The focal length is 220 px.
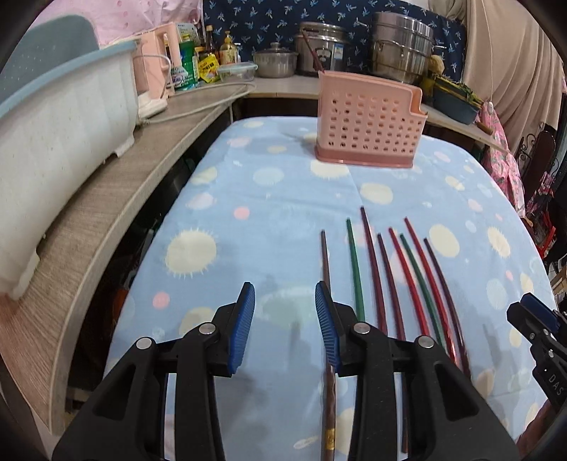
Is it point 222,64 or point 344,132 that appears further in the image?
point 222,64

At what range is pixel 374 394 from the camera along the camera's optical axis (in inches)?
1.77

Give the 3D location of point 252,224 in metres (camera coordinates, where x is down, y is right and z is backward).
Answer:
(-0.006, -0.036, -0.251)

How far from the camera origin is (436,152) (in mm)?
399

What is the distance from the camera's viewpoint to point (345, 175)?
1.034 feet

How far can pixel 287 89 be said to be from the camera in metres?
0.571

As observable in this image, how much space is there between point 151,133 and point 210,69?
65.7 centimetres

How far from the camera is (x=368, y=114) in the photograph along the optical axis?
0.895ft

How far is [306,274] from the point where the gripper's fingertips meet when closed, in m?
0.081

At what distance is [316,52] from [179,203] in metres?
0.805

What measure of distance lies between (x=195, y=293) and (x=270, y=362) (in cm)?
9.7

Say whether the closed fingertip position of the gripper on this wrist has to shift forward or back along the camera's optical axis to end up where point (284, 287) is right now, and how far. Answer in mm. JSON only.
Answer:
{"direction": "forward", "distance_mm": 69}

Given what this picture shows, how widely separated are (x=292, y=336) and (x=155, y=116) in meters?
0.497

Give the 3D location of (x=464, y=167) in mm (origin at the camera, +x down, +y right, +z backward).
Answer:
(-148, 426, -368)

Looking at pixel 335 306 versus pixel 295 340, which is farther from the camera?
pixel 295 340

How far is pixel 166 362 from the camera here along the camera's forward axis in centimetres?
6.2

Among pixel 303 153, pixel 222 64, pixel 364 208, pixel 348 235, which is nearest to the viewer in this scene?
pixel 348 235

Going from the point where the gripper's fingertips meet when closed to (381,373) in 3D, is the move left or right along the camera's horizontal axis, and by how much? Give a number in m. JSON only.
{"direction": "right", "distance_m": 0.030}

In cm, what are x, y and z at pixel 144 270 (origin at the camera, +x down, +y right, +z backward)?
(4.6, -15.8, -20.7)

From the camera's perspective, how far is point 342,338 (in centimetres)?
7.4

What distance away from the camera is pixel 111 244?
16.1 centimetres

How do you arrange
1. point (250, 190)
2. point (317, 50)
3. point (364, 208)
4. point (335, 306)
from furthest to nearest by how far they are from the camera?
point (317, 50)
point (250, 190)
point (364, 208)
point (335, 306)

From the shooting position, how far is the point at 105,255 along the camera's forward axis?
0.153 m

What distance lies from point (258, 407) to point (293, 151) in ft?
1.185

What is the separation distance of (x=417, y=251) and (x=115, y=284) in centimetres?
59.6

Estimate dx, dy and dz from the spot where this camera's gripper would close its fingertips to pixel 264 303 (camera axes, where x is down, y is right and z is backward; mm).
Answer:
(32, -17, -59)

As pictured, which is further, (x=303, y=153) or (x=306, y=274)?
(x=303, y=153)
